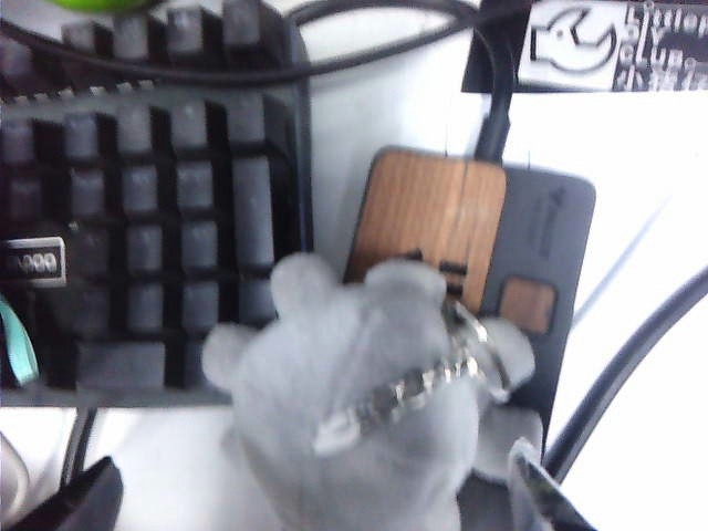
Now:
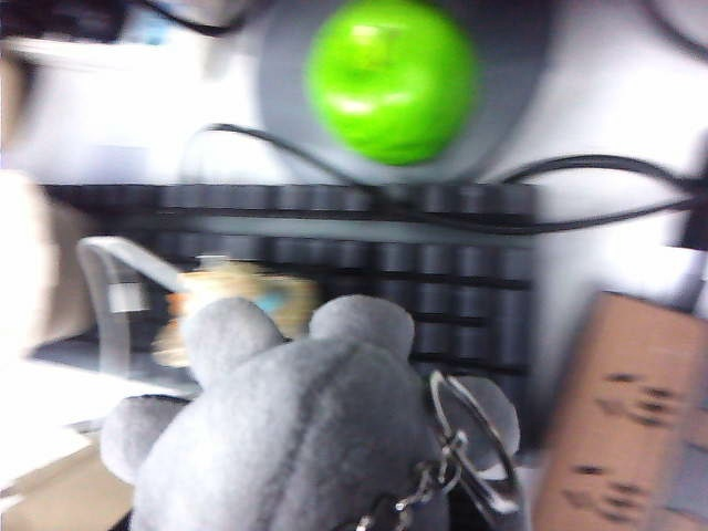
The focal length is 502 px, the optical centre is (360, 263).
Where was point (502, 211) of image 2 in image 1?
[232, 46]
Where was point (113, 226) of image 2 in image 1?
out of view
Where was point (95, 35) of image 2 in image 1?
out of view
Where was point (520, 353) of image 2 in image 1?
[279, 244]
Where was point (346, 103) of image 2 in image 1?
out of view
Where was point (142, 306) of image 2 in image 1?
out of view
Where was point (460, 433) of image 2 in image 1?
on the gripper
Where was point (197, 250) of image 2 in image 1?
out of view
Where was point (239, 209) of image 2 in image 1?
out of view
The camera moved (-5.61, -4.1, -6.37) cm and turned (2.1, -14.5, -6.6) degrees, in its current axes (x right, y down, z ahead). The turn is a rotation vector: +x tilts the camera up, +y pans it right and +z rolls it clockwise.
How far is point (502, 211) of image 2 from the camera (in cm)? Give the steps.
Match in image 1: (232, 46)
Lens distortion: small
Corrected for the turn = (232, 46) rotated by (-2.1, 14.5, 6.6) degrees = (386, 67)
Shift in y = 67 - 211 = -144 px
Pixels from centre = 67 - 263 = -196 px
Depth = (focal length · move down - pixels from centre · move ahead) / shift = (502 · (-4.1) - (-196) · (-6.37)) / (-144) = (-2058.2 - 1248.52) / (-144) = -3306.72 / (-144) = 23.0 cm
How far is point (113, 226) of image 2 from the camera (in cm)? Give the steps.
Match in image 1: out of view, so can't triangulate
Depth ≈ 33.3 cm
